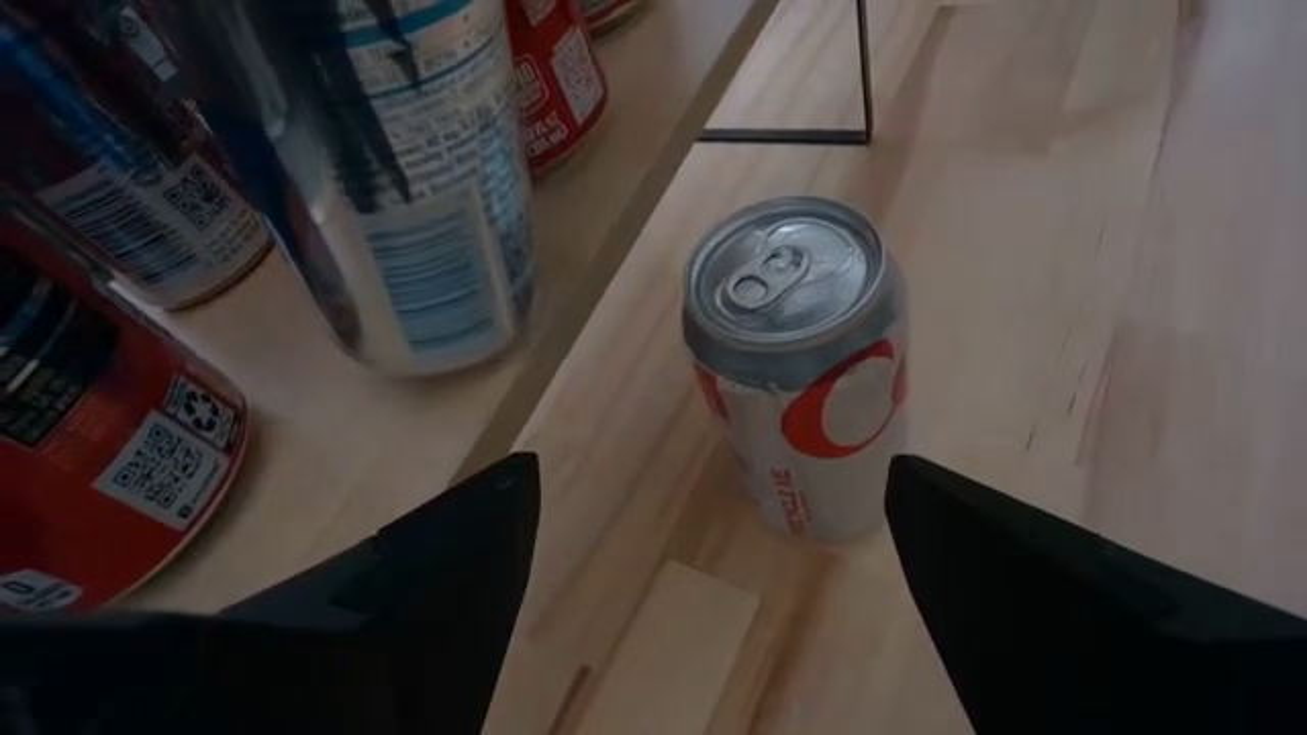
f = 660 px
Q1. is the silver Diet Coke can at pixel (797, 368) thinner than 36 mm across
A) Yes
B) No
A1. B

Q2. If I'm looking through this camera, how far away is the silver Diet Coke can at pixel (797, 368)?
A) 82 mm
B) 170 mm
A2. B

